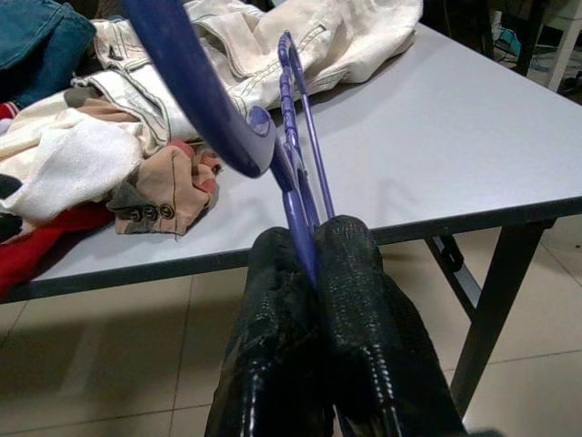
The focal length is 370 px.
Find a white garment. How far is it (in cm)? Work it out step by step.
Location: (84, 159)
Endpoints: (44, 222), (107, 122)
Apparent size = √((107 - 44)² + (222 - 122)²) = 118 px
True size ≈ 7.6 cm
Depth = focal length · true size / apparent size = 370 · 7.6 / 118 = 23.8 cm
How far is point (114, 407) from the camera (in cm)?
83.9
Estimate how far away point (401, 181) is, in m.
0.28
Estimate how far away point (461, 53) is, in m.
0.44
